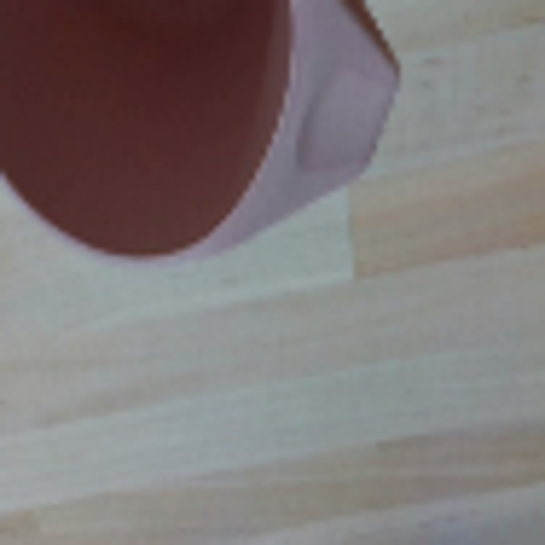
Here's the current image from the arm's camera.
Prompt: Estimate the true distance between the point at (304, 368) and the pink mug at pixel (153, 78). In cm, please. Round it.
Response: 13 centimetres

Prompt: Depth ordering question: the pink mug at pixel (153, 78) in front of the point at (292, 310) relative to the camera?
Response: Yes

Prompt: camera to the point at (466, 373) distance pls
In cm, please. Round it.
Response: 31 centimetres

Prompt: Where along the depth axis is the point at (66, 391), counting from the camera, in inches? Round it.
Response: 12 inches

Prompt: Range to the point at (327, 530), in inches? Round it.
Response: 14 inches

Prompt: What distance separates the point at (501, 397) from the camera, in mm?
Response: 320 millimetres

